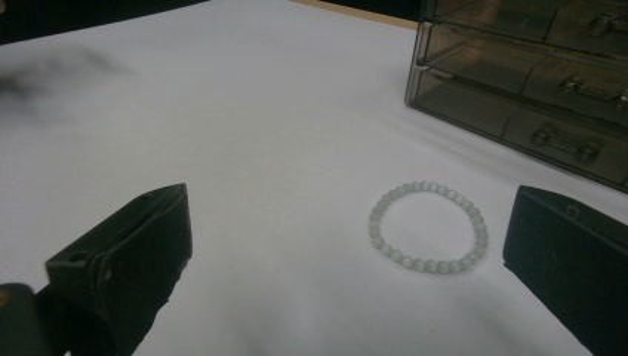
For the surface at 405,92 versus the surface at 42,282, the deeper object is the surface at 405,92.
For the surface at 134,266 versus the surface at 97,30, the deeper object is the surface at 97,30.
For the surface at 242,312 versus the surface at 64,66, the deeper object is the surface at 64,66.
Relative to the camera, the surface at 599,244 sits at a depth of 6 centimeters.
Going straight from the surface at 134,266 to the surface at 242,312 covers 9 centimeters.
